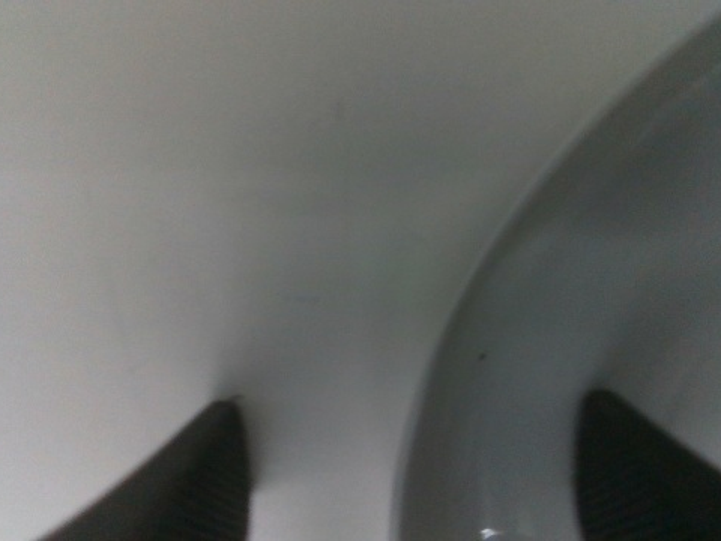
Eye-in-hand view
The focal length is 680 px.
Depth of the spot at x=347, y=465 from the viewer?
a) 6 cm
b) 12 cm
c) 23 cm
b
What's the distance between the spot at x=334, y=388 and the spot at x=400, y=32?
6 cm
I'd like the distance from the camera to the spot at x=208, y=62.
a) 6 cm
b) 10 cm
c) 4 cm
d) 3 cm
b
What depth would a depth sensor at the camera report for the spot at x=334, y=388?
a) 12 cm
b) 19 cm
a
